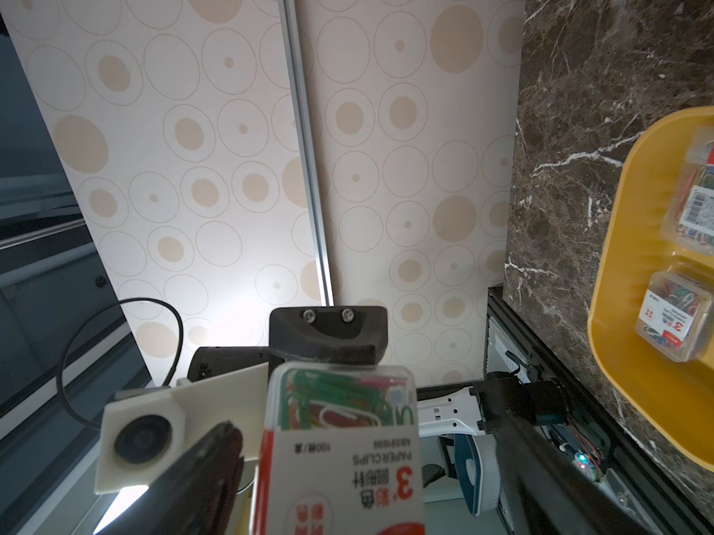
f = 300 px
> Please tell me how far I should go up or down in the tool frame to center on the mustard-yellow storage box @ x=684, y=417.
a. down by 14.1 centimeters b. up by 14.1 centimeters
a.
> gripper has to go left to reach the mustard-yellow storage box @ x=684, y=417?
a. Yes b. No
b.
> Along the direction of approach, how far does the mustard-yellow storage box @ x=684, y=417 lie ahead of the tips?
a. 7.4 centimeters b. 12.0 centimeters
b.
